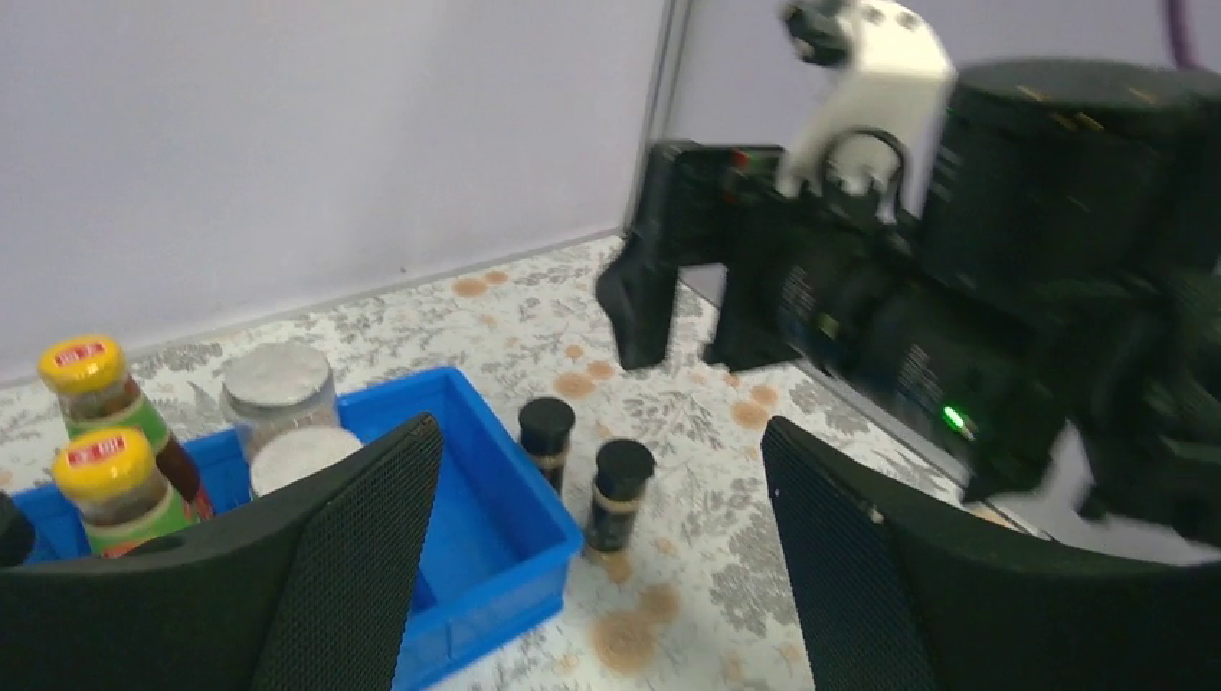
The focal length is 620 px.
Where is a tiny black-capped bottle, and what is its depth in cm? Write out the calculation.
Pixel: (544, 418)
Endpoints: (520, 439), (568, 447)
Apparent size = √((568 − 520)² + (447 − 439)²) = 49 px
Physical size ≈ 3.5 cm
Distance = focal length × physical size ÷ apparent size = 620 × 3.5 ÷ 49 = 44.3 cm
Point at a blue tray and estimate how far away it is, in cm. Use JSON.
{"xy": [501, 543], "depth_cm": 47.3}
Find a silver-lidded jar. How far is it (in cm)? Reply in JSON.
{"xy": [277, 387], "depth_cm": 35.6}
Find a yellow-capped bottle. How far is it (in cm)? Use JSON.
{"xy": [108, 478], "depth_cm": 25.4}
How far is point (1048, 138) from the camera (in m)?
0.145
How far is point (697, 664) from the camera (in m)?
0.427
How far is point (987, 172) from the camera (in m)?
0.156
